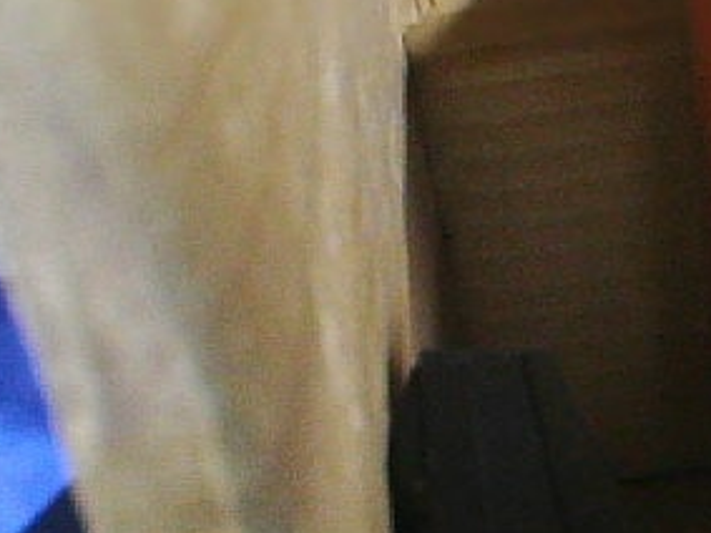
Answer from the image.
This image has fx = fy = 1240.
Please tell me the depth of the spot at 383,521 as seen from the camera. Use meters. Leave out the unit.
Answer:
0.074
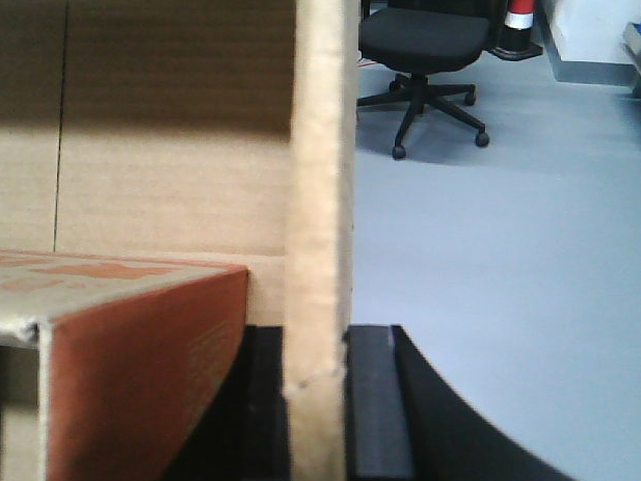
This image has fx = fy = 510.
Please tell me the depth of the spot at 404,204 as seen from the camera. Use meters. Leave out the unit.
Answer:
1.875
